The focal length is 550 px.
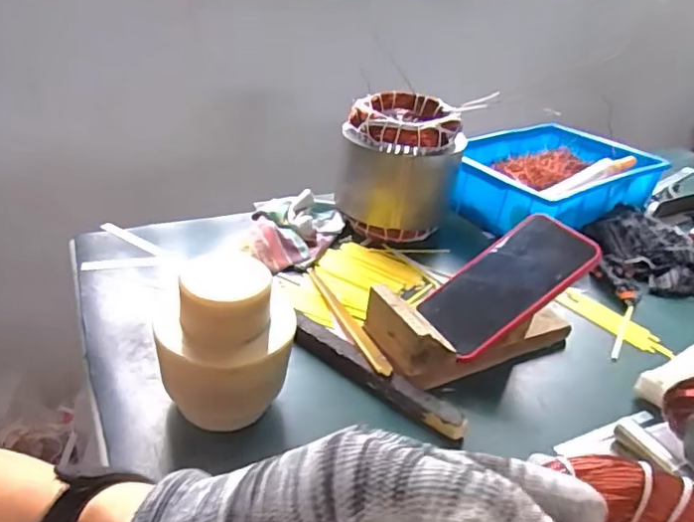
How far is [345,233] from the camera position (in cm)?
73.4

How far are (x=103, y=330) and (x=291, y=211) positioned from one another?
28.5cm

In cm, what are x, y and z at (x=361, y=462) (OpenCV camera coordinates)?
(0.3, 6.0, 17.2)

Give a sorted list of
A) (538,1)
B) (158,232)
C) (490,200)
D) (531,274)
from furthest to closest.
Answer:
(538,1), (490,200), (158,232), (531,274)

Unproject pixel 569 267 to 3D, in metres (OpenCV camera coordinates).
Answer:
(0.199, 0.004, 0.553)

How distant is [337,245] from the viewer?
0.72 m

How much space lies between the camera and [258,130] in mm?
1133

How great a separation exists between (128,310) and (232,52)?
68.7cm

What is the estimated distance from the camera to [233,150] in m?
1.16

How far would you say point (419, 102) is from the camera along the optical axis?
769mm

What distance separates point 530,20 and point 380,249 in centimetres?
96.9

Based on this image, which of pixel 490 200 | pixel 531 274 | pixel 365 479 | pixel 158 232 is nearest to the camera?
pixel 365 479

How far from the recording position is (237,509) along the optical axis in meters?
0.18

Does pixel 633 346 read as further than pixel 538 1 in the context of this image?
No

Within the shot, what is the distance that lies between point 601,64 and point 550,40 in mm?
211

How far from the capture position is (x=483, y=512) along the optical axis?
0.514ft

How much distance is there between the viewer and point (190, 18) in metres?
0.98

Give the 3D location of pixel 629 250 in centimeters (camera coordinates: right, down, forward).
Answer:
(34.3, -1.7, 75.6)

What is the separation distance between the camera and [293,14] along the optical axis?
42.46 inches

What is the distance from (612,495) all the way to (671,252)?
0.58 meters

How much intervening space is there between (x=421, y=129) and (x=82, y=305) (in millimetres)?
436

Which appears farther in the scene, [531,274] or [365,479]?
[531,274]

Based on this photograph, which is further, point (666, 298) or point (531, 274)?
point (666, 298)
